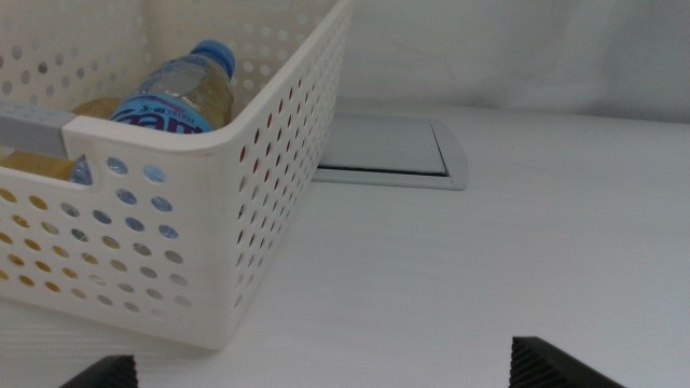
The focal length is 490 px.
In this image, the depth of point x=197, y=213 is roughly 19.3 cm.
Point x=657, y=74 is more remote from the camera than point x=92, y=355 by 26.1 cm.
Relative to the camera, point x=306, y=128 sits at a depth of 31.6 cm.
